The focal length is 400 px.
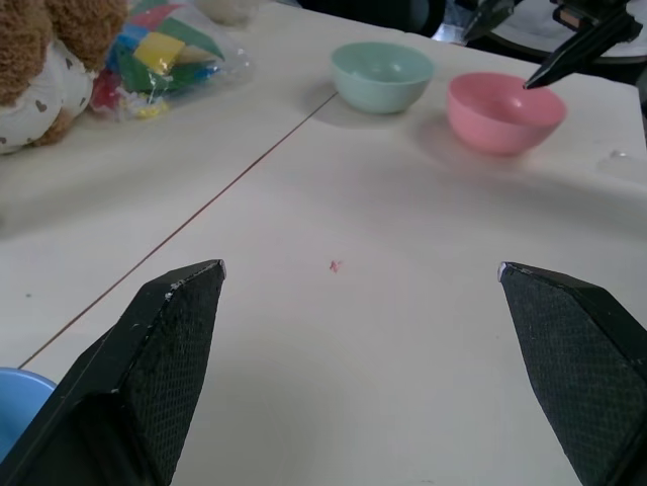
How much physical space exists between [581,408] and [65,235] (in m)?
0.34

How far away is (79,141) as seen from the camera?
1.289 ft

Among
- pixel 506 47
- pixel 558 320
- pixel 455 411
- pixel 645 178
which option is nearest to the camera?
pixel 558 320

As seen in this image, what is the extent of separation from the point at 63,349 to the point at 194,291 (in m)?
0.22

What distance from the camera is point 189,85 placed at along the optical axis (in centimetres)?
47.1

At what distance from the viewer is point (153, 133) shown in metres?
0.41

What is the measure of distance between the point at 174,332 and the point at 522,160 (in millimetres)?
443

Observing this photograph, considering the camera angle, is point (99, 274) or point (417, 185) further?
point (417, 185)

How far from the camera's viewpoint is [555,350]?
7.9 cm

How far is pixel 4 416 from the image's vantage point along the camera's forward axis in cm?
18.5

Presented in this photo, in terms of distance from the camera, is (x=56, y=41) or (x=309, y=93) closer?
(x=56, y=41)

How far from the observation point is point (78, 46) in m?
0.36

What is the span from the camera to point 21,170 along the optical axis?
0.35 meters

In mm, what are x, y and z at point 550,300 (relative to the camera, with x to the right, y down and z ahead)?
(47, 12, 81)

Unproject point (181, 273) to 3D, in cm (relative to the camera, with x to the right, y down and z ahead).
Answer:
(-3.0, 0.6, 8.5)

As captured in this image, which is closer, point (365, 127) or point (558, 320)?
point (558, 320)

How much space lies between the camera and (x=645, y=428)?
0.06 meters

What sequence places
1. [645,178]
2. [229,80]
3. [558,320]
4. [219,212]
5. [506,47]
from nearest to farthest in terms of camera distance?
[558,320], [219,212], [645,178], [229,80], [506,47]

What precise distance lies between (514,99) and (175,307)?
1.608 ft

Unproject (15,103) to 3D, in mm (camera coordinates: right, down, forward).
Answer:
(-252, -115, 322)

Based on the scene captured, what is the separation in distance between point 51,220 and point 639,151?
61.4 centimetres

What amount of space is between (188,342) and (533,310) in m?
0.07

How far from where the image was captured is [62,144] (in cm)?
38.6
